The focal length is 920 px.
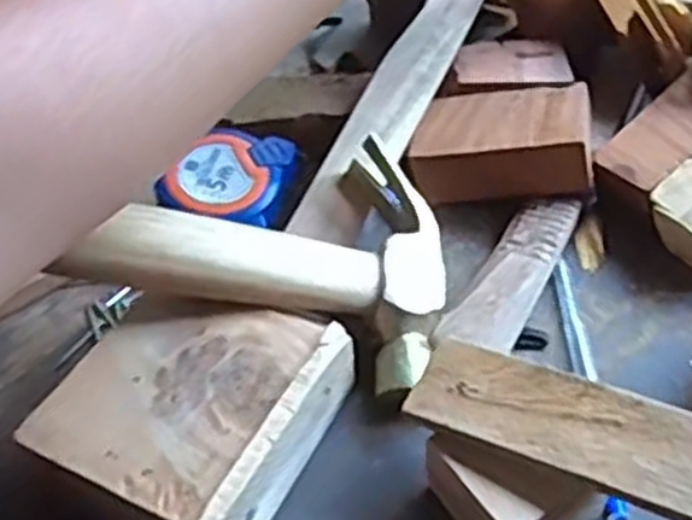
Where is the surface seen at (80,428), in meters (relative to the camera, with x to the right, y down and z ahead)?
(-0.098, 0.062, 0.360)

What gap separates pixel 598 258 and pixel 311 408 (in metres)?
0.168

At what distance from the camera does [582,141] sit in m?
0.433

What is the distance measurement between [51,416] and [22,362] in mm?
76

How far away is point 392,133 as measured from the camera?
465 millimetres

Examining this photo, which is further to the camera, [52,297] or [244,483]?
[52,297]

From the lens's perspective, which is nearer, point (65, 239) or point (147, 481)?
point (65, 239)

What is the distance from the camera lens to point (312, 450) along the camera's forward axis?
0.388 metres

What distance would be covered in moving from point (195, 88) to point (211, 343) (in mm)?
112

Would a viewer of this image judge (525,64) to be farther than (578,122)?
Yes

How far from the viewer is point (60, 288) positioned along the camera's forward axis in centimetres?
45.8

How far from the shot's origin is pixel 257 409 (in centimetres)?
36.1

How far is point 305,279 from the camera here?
0.393 metres

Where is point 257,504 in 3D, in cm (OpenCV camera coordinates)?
(-3.2, 9.0, 35.1)

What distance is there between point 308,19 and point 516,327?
163 mm

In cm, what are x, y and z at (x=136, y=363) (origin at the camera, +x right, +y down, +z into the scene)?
(-8.2, 4.1, 37.9)

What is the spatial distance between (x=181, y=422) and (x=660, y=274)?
236 mm

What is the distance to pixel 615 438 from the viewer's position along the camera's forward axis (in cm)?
31.9

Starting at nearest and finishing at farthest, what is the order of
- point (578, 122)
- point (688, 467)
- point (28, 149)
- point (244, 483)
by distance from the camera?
point (28, 149), point (688, 467), point (244, 483), point (578, 122)

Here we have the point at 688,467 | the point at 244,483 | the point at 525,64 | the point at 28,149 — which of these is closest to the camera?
the point at 28,149

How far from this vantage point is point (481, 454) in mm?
336

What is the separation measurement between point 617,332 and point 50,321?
265 mm

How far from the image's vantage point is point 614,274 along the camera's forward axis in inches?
17.39
